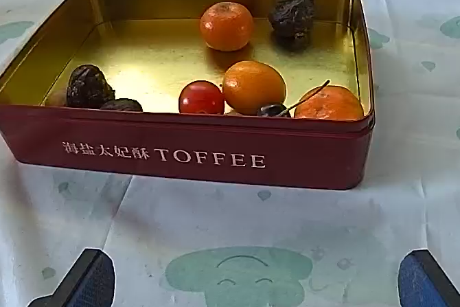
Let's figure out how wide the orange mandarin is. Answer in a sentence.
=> That'd be about 1.7 inches.
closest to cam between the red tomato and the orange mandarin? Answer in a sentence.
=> It looks like the red tomato is nearer.
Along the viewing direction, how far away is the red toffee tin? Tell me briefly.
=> 9.1 inches or so.
